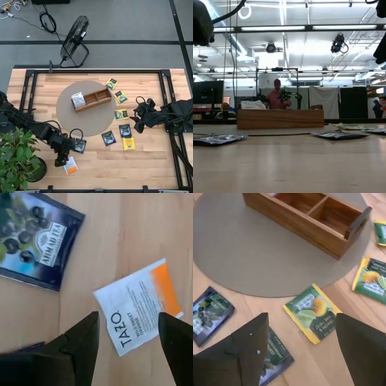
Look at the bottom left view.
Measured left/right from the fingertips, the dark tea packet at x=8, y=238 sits eighty-one millimetres to the left.
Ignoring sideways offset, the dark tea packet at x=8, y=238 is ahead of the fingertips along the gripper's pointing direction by twenty-five millimetres.
